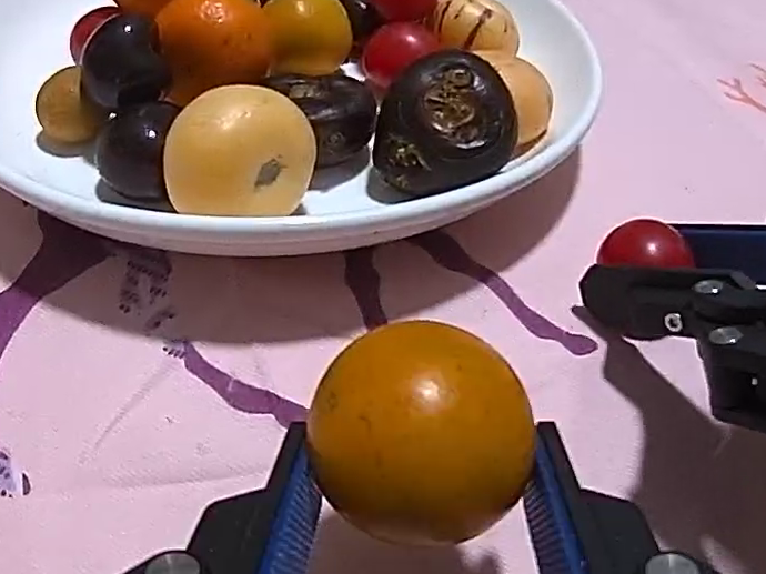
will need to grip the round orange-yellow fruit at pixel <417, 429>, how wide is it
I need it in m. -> roughly 0.037 m
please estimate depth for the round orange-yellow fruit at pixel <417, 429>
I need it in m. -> roughly 0.098 m
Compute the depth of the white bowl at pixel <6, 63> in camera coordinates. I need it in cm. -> roughly 22.6 cm
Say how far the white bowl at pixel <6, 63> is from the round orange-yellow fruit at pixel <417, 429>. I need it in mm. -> roughly 234 mm
